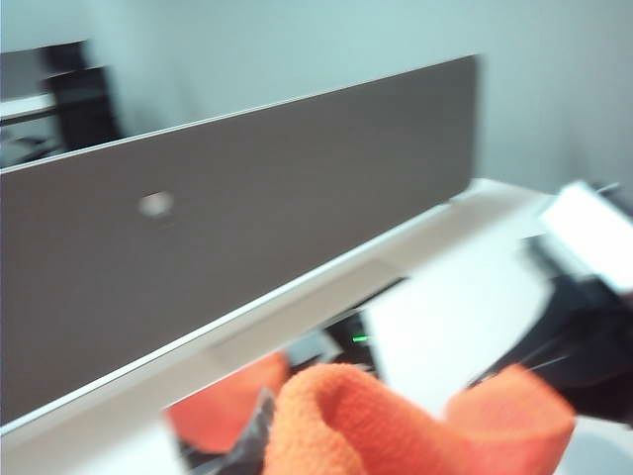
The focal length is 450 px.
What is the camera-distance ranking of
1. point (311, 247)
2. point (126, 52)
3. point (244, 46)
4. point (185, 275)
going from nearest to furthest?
point (185, 275) < point (311, 247) < point (244, 46) < point (126, 52)

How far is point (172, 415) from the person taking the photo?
0.354 metres

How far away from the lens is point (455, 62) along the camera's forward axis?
0.927 meters

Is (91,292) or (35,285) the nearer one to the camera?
(35,285)

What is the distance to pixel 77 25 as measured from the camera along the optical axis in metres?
3.022

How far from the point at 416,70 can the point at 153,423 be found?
2.445 ft

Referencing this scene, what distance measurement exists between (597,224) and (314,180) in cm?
61.6

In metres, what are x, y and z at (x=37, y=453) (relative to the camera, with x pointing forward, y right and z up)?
(0.579, -0.372, -0.278)

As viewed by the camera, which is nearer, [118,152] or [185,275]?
[118,152]

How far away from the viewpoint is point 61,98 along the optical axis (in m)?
2.937

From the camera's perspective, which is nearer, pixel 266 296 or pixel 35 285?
pixel 35 285

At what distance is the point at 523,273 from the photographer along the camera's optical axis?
2.738 feet

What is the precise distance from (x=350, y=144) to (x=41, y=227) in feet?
1.642

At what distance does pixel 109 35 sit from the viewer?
3243 millimetres

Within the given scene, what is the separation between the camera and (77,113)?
3017 mm

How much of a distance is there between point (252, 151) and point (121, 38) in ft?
10.164

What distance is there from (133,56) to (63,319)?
311.6 cm

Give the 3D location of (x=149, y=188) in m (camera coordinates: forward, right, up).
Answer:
(0.612, -0.238, 0.068)

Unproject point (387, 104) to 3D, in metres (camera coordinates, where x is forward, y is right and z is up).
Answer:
(0.841, 0.117, 0.251)

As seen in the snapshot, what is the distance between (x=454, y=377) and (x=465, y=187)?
59.5cm

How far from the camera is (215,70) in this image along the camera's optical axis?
97.81 inches

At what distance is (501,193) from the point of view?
1.165 meters

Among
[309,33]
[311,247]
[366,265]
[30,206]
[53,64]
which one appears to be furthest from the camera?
[53,64]
